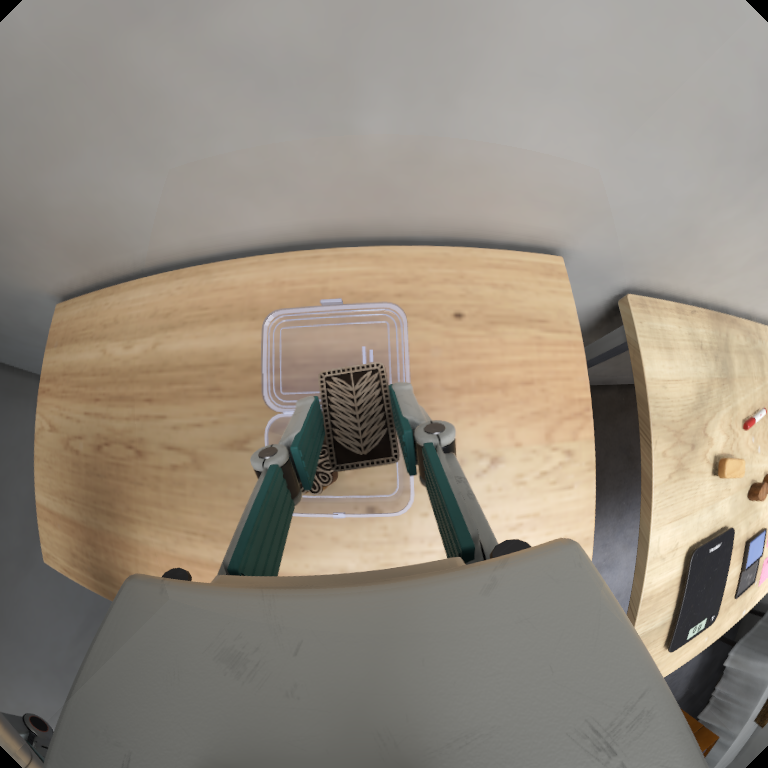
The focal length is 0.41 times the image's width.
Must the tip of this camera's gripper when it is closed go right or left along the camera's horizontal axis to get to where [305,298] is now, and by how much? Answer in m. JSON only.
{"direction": "left", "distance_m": 0.067}

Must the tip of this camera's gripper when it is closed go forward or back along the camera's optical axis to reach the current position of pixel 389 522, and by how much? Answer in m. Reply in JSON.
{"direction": "forward", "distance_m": 0.101}

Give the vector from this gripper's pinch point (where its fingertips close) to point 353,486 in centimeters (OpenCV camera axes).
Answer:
(-1.3, 7.2, 10.8)

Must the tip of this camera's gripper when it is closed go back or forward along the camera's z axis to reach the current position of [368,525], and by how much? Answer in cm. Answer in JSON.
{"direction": "forward", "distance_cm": 10.0}

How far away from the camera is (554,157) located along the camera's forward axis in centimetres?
19.5

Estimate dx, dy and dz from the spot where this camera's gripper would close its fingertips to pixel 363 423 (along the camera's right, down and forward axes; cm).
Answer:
(0.3, 0.2, 1.5)

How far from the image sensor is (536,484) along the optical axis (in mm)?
275

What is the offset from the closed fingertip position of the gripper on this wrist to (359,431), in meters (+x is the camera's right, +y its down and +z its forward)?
(0.001, 0.007, 0.014)

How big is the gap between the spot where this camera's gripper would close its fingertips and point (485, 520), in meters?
0.099

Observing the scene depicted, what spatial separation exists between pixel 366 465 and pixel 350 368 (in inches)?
2.31

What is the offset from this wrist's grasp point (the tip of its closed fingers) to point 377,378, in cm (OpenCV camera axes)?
(1.1, -2.4, 2.2)

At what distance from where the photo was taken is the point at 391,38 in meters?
0.109

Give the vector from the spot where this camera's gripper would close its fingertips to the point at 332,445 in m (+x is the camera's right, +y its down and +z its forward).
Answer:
(-0.015, 0.015, 0.012)

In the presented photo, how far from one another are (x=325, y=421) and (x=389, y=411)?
0.127ft

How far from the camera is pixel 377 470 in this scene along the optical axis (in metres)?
0.281

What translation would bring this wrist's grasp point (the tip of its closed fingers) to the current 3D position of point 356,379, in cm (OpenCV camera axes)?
(-0.2, -2.4, 2.2)

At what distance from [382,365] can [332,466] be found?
6.7cm

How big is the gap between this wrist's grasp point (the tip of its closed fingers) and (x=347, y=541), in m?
0.159

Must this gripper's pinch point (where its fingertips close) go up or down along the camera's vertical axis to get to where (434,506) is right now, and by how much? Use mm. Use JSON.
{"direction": "down", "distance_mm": 23}

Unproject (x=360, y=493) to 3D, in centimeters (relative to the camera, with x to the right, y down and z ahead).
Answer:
(-2.1, 10.0, 27.7)
